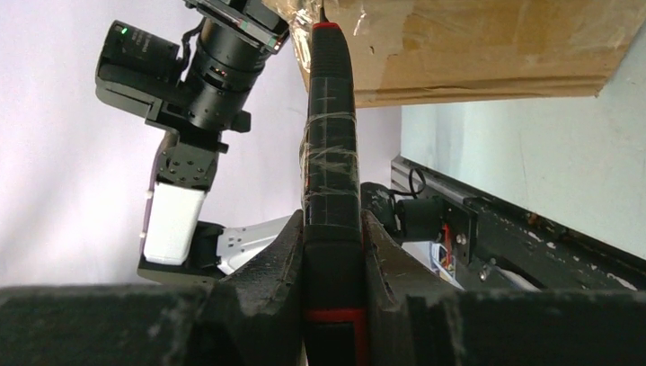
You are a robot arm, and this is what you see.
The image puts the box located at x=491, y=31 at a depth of 21.7 cm.
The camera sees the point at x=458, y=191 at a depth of 51.6 cm.
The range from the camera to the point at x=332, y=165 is 11.8 cm.
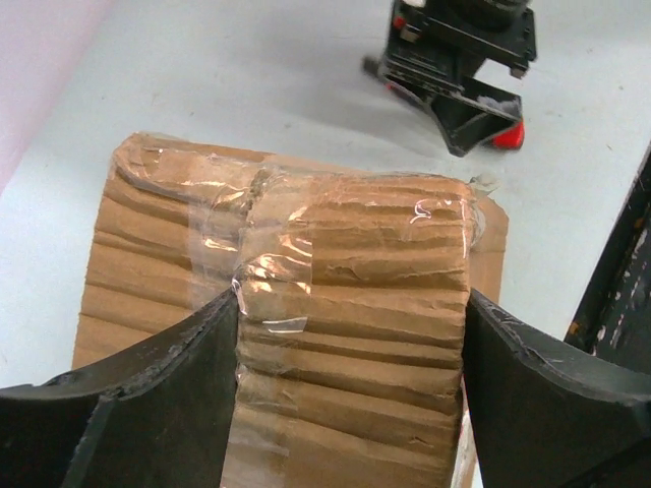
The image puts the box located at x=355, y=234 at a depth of 13.4 cm.
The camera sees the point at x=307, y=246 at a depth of 13.8 cm.
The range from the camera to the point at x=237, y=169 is 15.6 cm.
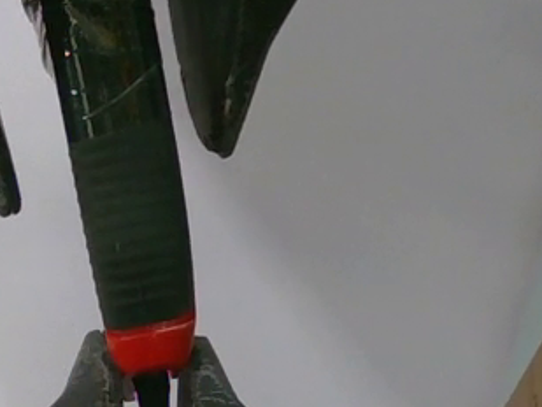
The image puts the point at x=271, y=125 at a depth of 73.9 cm.
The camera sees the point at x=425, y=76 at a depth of 75.2 cm.
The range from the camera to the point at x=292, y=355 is 74.4 cm.
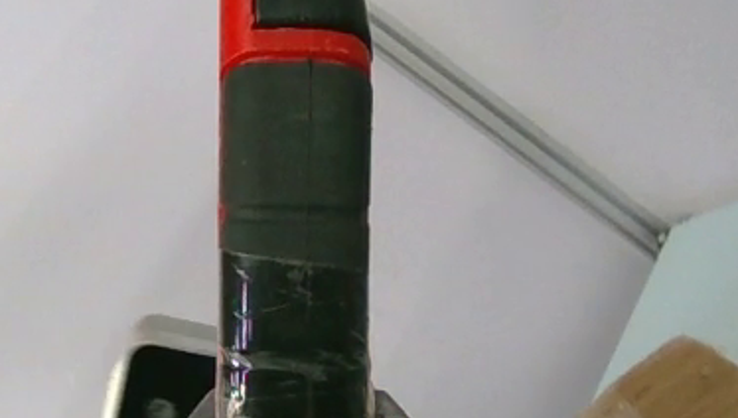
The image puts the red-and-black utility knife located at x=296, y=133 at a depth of 9.2 cm.
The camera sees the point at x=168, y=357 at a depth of 23.6 cm.
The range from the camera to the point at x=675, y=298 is 87.2 cm.
